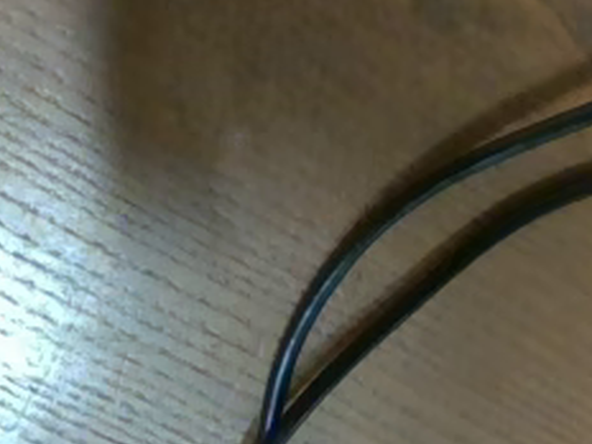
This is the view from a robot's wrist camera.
sensor-to-point at x=401, y=131 distance: 17.3 cm.
line length the point at x=401, y=131 to the point at x=241, y=414: 7.2 cm.
distance camera to the point at x=435, y=179: 17.4 cm.
true distance the point at x=185, y=368 to the point at x=373, y=279: 4.6 cm.
camera depth of the point at x=373, y=279: 18.0 cm.
the point at x=241, y=414 observed depth: 18.5 cm.
real distance the point at x=177, y=325 to the point at x=384, y=72: 6.9 cm.
